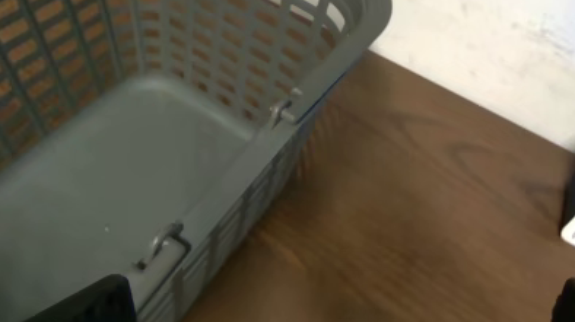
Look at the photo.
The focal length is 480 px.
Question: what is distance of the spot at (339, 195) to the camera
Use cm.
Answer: roughly 56.3 cm

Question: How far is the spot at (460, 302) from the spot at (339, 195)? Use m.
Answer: roughly 0.179 m

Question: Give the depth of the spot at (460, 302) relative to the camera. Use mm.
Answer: roughly 505 mm

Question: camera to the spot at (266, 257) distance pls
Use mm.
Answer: roughly 515 mm

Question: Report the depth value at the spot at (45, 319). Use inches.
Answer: roughly 3.1 in

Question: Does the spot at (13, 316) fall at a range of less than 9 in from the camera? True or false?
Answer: false

